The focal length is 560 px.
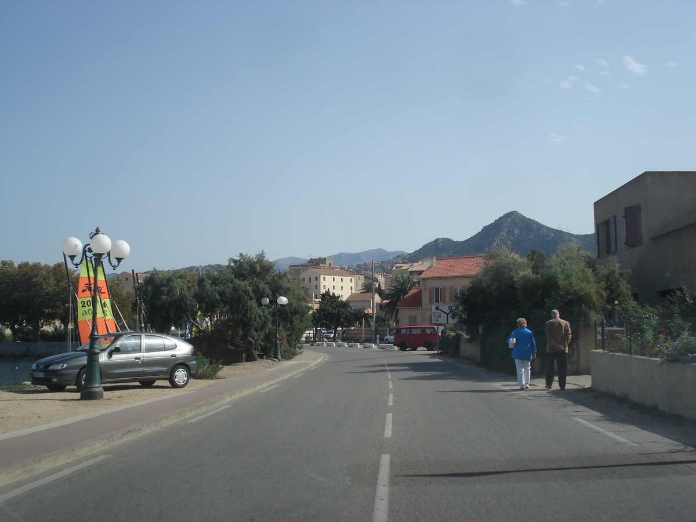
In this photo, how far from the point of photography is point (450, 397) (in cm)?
1262

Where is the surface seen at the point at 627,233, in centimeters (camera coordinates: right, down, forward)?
(1194, -118, 2403)

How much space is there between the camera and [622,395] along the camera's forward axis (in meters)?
11.7

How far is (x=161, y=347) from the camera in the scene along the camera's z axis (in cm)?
1564

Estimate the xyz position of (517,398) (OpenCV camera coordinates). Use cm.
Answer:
(370, 302, 1234)

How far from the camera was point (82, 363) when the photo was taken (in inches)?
552

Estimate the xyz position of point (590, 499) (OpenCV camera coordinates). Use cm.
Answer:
(218, 214, 507)

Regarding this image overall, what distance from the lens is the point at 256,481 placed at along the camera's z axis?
5789 mm

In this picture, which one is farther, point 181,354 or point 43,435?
point 181,354

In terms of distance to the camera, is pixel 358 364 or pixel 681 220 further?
pixel 358 364

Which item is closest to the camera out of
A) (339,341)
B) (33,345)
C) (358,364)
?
(358,364)

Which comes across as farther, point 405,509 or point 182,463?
point 182,463

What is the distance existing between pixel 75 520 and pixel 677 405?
29.5 feet

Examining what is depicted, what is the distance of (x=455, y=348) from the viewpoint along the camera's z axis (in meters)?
34.2

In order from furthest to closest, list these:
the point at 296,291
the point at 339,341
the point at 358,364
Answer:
the point at 339,341 → the point at 296,291 → the point at 358,364

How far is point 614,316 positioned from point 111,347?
736 inches

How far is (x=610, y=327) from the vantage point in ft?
56.3

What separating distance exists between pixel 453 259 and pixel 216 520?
209ft

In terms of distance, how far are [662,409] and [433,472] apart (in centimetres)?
594

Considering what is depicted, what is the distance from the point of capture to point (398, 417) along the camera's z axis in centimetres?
995

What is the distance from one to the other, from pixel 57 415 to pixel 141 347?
16.0 ft

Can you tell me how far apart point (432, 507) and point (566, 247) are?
17.1 metres

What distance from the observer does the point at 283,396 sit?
13.9 m
